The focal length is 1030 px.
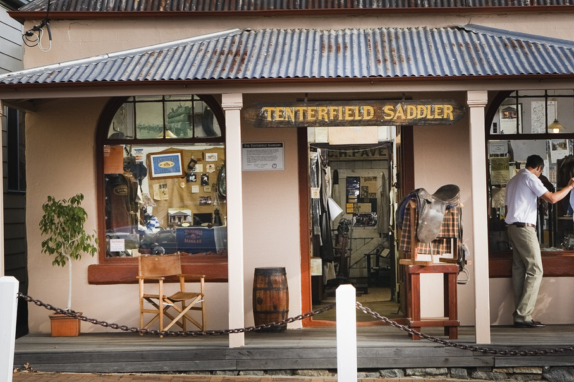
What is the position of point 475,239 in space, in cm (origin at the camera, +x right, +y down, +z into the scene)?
(197, 51, 1065)

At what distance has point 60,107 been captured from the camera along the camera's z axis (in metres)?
12.5

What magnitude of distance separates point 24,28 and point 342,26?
388 centimetres

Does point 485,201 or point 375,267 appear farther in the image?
point 375,267

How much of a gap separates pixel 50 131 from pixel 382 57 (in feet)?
13.5

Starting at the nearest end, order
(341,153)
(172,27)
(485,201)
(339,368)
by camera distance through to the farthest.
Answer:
1. (339,368)
2. (485,201)
3. (172,27)
4. (341,153)

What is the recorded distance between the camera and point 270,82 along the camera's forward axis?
1069cm

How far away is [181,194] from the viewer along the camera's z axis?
12456 mm

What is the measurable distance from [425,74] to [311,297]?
3325 mm

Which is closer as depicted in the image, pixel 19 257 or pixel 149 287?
pixel 149 287

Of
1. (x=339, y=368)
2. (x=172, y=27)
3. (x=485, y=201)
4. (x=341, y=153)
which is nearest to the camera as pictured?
(x=339, y=368)

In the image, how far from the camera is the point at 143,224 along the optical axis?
1252 cm

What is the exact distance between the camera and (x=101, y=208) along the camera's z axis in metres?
12.5

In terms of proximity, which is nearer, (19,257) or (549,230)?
(549,230)

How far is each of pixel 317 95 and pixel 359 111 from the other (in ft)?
4.88

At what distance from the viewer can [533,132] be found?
12172mm

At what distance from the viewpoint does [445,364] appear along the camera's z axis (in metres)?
10.6

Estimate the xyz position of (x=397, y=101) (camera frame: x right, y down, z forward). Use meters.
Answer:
(1.18, -0.96, 10.87)

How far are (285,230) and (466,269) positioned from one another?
7.34 feet

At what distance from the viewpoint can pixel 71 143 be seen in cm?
1249

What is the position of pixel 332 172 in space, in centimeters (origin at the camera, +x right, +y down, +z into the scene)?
(69, -28, 1571)

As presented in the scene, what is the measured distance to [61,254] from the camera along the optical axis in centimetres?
1212

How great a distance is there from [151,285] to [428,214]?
347cm
